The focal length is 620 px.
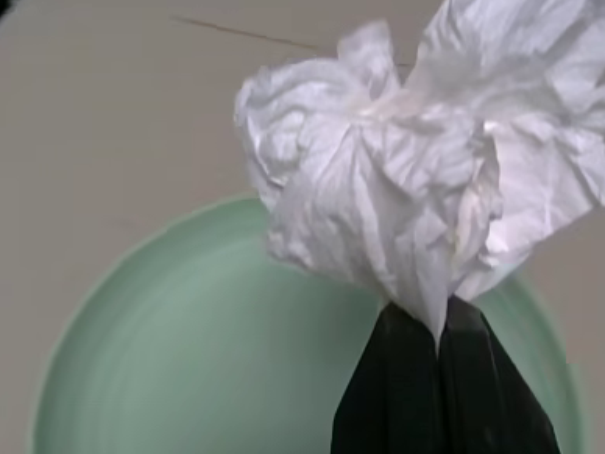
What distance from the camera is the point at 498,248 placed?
10.5cm

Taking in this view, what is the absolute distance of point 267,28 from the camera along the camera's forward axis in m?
0.399

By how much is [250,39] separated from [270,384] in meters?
0.236

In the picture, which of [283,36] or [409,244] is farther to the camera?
[283,36]

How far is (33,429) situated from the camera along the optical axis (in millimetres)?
206

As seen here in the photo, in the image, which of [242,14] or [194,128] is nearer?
[194,128]

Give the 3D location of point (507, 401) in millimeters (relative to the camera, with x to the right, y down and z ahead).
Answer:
(29, 24, 82)

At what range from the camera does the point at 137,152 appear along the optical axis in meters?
0.328

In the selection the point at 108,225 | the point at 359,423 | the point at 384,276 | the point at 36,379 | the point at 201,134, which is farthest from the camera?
the point at 201,134

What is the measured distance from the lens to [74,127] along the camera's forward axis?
1.111ft

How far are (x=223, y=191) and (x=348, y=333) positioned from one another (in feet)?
0.336

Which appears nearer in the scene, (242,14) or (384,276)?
(384,276)

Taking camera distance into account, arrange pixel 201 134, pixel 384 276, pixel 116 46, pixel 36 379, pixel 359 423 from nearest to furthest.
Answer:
1. pixel 359 423
2. pixel 384 276
3. pixel 36 379
4. pixel 201 134
5. pixel 116 46

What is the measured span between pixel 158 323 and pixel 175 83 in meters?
0.167

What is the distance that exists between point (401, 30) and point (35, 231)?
0.832ft

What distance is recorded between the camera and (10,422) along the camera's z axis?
239 mm

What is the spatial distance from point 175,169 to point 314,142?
0.726ft

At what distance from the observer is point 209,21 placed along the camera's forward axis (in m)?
0.401

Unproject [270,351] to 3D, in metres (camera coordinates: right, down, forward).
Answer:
(-0.012, 0.050, 0.247)

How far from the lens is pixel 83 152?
12.88 inches

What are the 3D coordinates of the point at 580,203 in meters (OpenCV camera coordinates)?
(0.051, -0.004, 0.107)

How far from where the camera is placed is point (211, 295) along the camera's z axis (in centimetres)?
25.7

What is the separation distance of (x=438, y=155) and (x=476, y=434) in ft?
0.147
